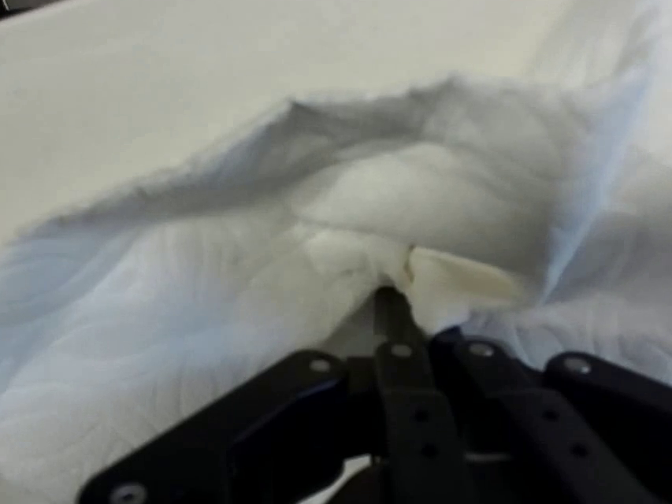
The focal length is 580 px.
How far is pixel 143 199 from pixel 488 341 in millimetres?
102

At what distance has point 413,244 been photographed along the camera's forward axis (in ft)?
0.564

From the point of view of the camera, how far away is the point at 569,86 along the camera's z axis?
6.03 inches

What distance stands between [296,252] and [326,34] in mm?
64

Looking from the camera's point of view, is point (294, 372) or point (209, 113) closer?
point (294, 372)

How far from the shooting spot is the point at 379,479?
0.297 ft

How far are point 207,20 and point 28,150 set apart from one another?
0.232 feet

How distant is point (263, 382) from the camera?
11.3 cm

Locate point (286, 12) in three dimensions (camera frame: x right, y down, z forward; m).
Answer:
(-0.013, -0.061, 0.148)

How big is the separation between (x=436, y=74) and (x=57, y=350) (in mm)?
143

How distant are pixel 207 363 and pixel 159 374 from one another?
1.7cm

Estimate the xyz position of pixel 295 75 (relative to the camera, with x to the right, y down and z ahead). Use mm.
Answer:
(-11, -47, 154)

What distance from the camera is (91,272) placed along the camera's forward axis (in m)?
0.174

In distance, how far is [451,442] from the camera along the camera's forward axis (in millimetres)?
92

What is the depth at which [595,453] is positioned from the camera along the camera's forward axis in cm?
9.1

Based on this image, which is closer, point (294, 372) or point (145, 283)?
point (294, 372)

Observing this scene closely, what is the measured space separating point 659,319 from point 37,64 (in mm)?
198

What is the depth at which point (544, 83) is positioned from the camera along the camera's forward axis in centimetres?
15.4

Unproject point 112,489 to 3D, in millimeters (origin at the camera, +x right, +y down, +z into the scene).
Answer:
(-33, 35, 83)

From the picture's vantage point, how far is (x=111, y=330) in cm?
18.1
